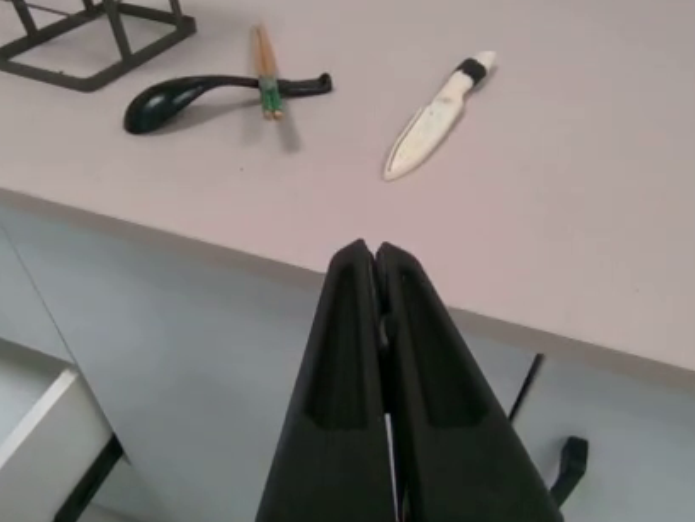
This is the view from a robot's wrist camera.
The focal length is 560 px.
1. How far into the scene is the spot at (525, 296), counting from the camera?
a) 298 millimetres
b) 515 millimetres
a)
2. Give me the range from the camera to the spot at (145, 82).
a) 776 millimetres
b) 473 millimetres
b)
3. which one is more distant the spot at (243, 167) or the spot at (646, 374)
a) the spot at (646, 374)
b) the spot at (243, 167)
b)
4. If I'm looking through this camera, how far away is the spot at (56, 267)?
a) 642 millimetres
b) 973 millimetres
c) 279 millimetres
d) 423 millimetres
d)
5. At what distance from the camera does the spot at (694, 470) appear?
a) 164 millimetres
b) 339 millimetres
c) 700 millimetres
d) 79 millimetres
b)
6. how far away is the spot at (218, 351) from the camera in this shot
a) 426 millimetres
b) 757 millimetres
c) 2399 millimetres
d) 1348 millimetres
a)
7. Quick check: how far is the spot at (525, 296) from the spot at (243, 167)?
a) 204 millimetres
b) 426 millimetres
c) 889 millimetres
a)
